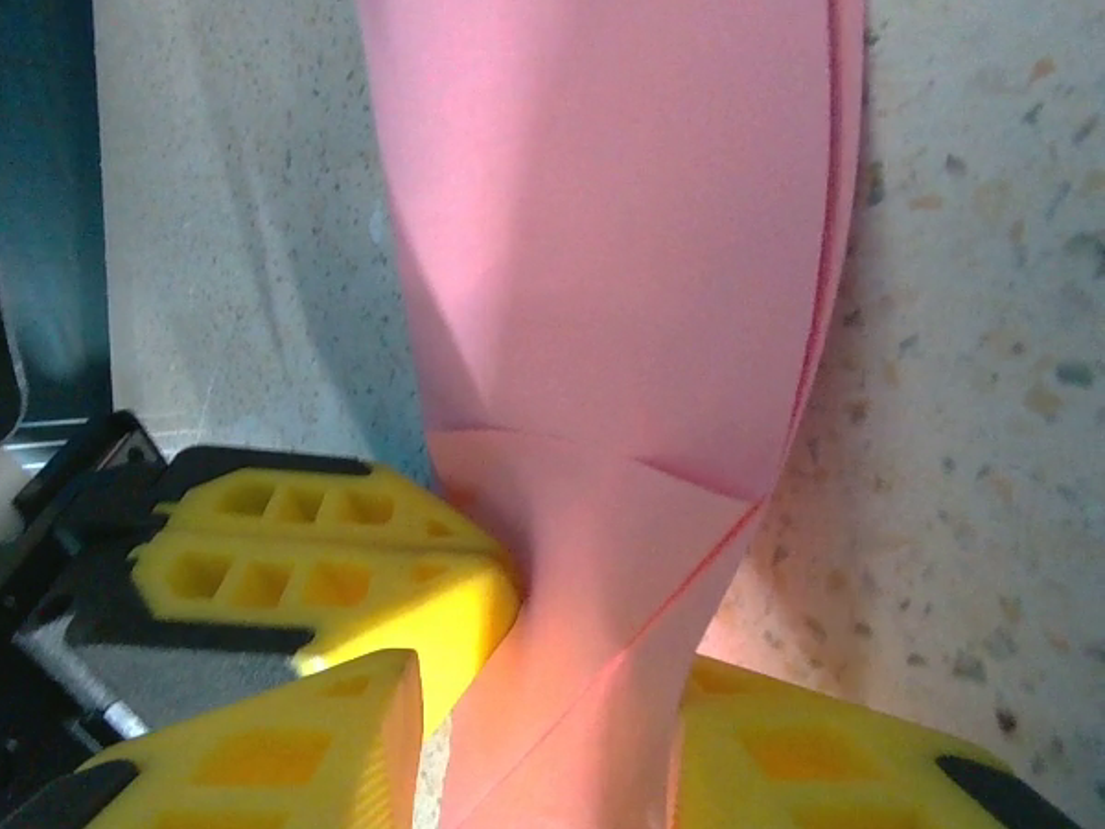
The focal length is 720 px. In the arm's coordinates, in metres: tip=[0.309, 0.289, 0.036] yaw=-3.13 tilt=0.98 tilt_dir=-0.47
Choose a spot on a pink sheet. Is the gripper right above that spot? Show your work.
Pink sheet: at (619, 146)
Spot straight below the gripper: (646, 644)
Error right in the image ~ -0.005 m
Error up in the image ~ 0.073 m
Image right, in the arm's axes = (cos(yaw), sin(yaw)) = (cos(-3.13), sin(-3.13)) = (-1.000, -0.012)
Image up, in the arm's axes = (-sin(yaw), cos(yaw)) = (0.012, -1.000)
Move = error right * image right + error up * image up = -0.005 * (-1.000, -0.012) + 0.073 * (0.012, -1.000) = (0.006, -0.073) m
Target = tip + move = (0.309, 0.289) + (0.006, -0.073) = (0.315, 0.216) m
Distance to move = sqrt(0.006**2 + (-0.073)**2) = 0.073 m
Lined up (within 0.02 m)? 0.073 >= 0.02, so no
